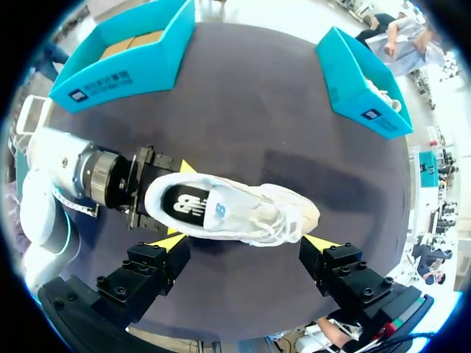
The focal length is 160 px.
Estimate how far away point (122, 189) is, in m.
0.149
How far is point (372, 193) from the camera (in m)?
0.368
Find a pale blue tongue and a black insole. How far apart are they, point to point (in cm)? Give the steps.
Pale blue tongue: at (231, 207), depth ≈ 19.5 cm
Black insole: at (184, 202), depth ≈ 22.9 cm
Offset in the image plane ≈ 7.8 cm
Depth offset = 22.9 − 19.5 = 3.4 cm
Total distance = √(offset in the image plane² + depth offset²) = √(7.8² + 3.4²) = 8.5 cm
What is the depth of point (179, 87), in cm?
27.3
